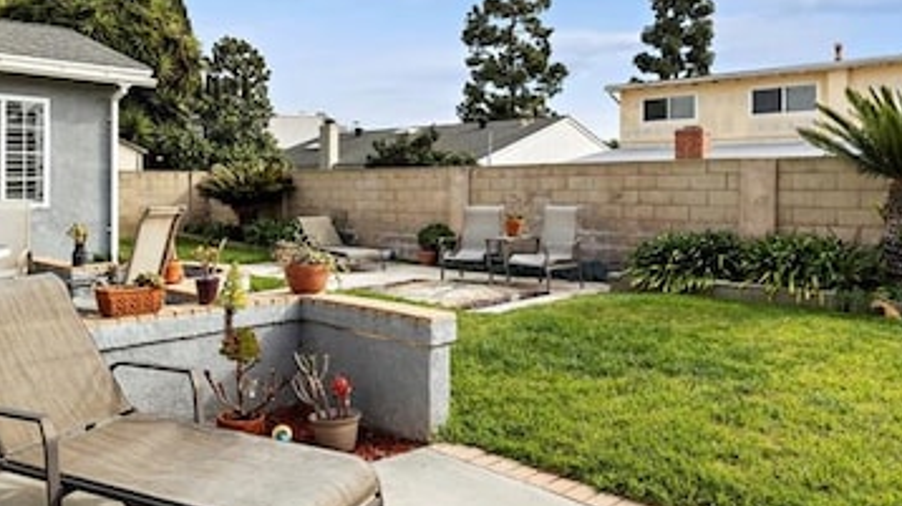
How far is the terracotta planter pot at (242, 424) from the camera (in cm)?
448.4
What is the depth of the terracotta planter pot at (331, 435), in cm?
441.8
